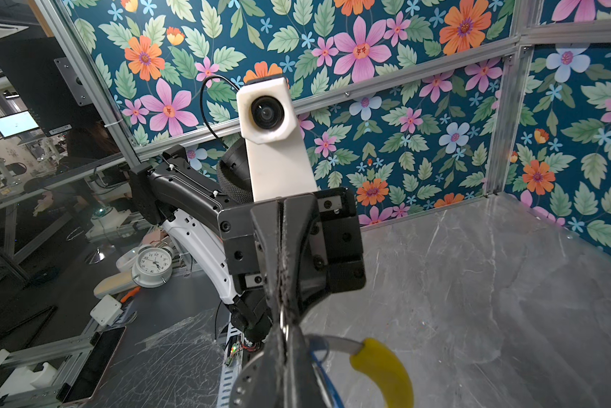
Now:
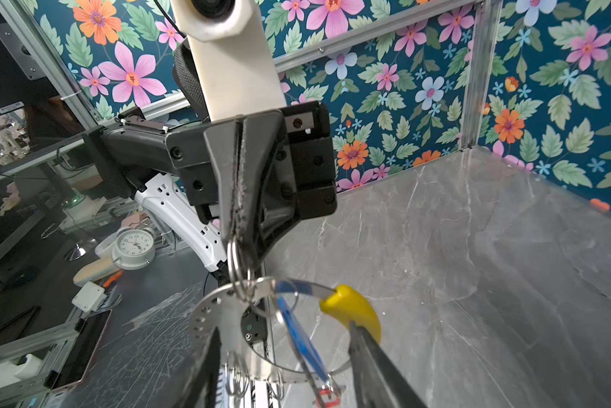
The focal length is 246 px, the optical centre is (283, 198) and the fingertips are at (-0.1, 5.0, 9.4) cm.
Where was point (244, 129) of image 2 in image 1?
[285, 207]
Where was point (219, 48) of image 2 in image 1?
[269, 147]
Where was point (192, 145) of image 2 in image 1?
[239, 220]
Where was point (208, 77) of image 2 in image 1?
[256, 168]
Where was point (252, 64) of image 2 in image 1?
[292, 157]
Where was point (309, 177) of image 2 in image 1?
[338, 251]
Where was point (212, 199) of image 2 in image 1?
[250, 269]
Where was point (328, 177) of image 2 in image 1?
[356, 252]
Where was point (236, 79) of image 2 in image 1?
[278, 168]
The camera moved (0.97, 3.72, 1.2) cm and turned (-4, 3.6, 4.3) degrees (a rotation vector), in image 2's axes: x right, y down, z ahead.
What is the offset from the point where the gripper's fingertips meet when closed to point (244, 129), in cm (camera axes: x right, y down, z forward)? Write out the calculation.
Match in image 1: (285, 207)
Lens distortion: small, but non-square pixels can throw off triangulation
Depth by eye: about 13.0 cm
Right of the camera: about -2.1 cm
Down from the camera: about -3.5 cm
Offset = (right, down, depth) - fingertips = (-2.1, -3.5, 13.0) - (-0.1, 5.0, 9.4) = (-2.0, -8.5, 3.6) cm
Is that point where the fingertips would close? no
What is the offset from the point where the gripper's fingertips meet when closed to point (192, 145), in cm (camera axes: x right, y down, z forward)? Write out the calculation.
Match in image 1: (239, 220)
Lens distortion: small
With the camera's turn undone = (239, 220) rotated by (4, -3.6, -4.3) degrees = (224, 207)
Shift in y = 207 - 145 = 62 px
Pixels from centre = 207 - 198 = 9 px
Depth = (focal length * move down - pixels from centre * move ahead) / shift = (246 * 3.72 - 9 * 1.2) / 62 = (915.12 - 10.8) / 62 = 904.32 / 62 = 14.6 cm
Right of the camera: about -5.5 cm
Down from the camera: about -3.0 cm
Offset = (right, down, depth) - fingertips = (-5.5, -3.0, 14.6) - (-0.1, 5.0, 9.4) = (-5.4, -8.0, 5.2) cm
Is that point where the fingertips would close? no
